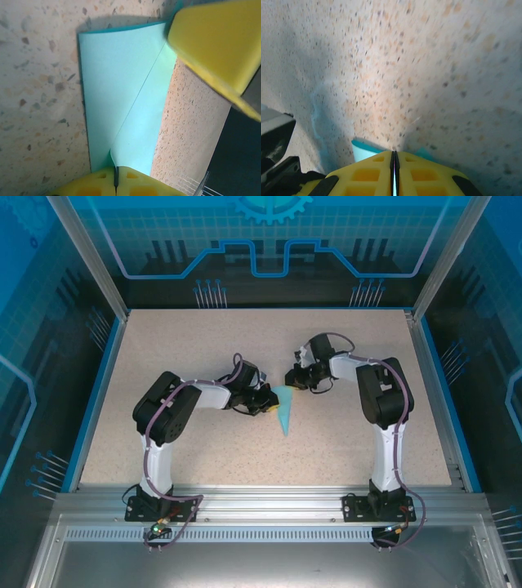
> What's the offset between my fingertips and the paper near 122,78, per axis of my own frame (inches)?
Right 0.1 inches, up 2.0 inches, forward 0.2 inches
